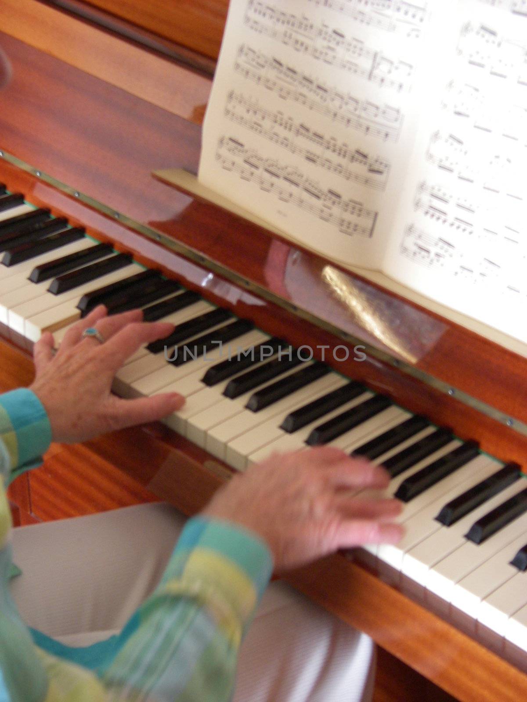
Which of the two, the black piano key near (348, 420) or the spot at pixel (114, 192), is further from the camera? the spot at pixel (114, 192)
Checking: how far is the white piano key near (235, 409) from my camera right now? 42.8 inches
What's the camera depth reading for the spot at pixel (416, 453)? 41.3 inches
